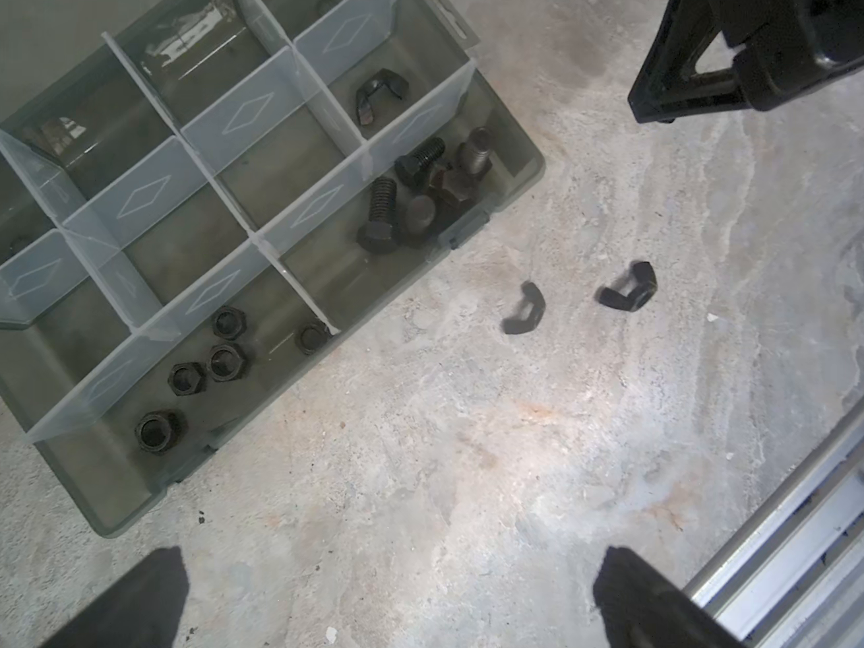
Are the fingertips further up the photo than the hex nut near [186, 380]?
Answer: no
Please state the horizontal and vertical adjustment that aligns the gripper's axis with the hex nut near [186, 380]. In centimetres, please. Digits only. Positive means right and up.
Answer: -12.6, -6.8
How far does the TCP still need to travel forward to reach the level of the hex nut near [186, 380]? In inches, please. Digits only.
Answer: 6.2
